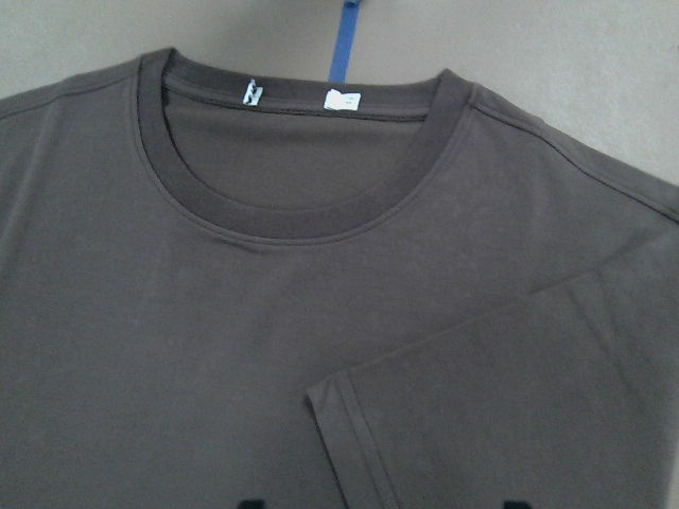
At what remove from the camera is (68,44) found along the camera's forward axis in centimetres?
32.5

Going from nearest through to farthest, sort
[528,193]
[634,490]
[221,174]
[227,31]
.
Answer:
[634,490] < [528,193] < [221,174] < [227,31]

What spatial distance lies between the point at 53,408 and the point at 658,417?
30.4cm

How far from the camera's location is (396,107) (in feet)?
0.920

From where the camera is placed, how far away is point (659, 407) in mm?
227

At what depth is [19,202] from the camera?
29.9 centimetres

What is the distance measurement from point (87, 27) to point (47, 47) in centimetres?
3.0

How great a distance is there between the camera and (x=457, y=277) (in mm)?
253

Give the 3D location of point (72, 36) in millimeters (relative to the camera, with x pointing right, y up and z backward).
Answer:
(-179, 145, -326)

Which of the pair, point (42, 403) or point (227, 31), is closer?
point (42, 403)

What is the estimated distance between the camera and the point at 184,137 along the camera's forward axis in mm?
296

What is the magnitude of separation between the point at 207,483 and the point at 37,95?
0.864 feet

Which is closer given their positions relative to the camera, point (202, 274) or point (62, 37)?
point (202, 274)

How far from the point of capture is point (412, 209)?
26.5 centimetres

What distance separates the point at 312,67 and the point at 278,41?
0.029 meters

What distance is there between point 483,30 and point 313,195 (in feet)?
0.462

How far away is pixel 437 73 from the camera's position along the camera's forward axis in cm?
28.6

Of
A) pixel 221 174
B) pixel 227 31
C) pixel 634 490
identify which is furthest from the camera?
pixel 227 31

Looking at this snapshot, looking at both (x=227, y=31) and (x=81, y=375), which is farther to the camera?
(x=227, y=31)

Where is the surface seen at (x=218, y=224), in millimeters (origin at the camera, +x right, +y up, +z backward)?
(-70, 16, -278)

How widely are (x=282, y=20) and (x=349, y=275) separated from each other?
0.169 metres

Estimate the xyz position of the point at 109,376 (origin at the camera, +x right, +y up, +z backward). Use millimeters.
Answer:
(-124, -67, -264)

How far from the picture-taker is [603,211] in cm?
25.2
